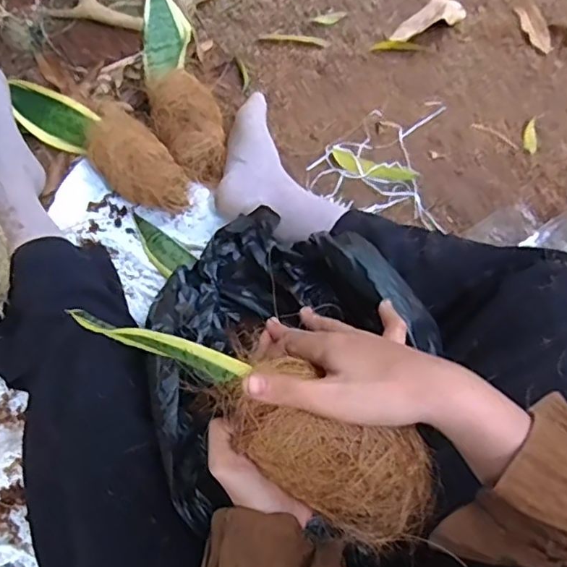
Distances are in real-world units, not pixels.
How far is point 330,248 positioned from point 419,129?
37.9cm

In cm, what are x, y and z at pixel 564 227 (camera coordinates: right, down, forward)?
(34.3, -6.2, 76.7)

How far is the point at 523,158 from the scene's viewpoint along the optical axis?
892 mm

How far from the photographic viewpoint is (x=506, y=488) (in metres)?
0.317

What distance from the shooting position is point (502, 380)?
1.811ft

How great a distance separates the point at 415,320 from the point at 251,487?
258 millimetres

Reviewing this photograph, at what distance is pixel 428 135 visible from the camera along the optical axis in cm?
92.3

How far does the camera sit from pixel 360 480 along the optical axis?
1.171 ft

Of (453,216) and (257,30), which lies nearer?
(453,216)

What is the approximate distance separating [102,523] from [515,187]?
2.325ft

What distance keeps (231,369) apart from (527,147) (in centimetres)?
69.0

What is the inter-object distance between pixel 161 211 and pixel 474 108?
50.8cm

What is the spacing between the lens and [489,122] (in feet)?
3.072

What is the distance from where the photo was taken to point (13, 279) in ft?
2.117

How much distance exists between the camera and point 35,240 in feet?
2.263

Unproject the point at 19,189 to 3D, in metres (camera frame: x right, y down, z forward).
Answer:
(-0.346, -0.121, 0.728)

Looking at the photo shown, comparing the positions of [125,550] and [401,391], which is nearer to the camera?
[401,391]

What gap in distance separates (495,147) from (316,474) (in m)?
0.689

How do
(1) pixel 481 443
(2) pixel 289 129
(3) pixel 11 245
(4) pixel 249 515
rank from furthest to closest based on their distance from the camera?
(2) pixel 289 129
(3) pixel 11 245
(4) pixel 249 515
(1) pixel 481 443

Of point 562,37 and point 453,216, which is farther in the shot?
point 562,37

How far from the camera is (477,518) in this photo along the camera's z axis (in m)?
0.348

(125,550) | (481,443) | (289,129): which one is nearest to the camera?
(481,443)

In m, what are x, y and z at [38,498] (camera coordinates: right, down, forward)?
(-0.253, 0.222, 0.536)
